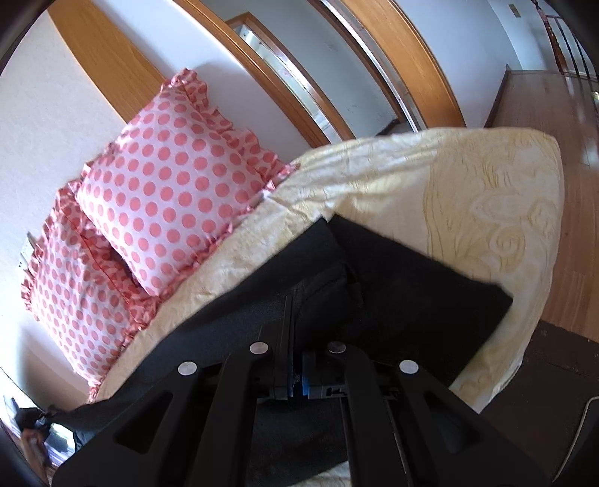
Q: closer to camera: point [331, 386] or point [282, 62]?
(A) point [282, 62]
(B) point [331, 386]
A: B
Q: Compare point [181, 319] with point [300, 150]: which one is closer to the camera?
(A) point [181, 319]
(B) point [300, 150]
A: A
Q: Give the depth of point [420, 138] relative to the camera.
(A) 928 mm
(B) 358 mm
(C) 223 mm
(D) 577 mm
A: C
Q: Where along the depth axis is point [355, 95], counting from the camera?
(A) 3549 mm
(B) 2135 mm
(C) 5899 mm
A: B
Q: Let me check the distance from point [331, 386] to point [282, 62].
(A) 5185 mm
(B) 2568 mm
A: B
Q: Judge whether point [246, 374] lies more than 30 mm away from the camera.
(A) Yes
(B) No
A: A
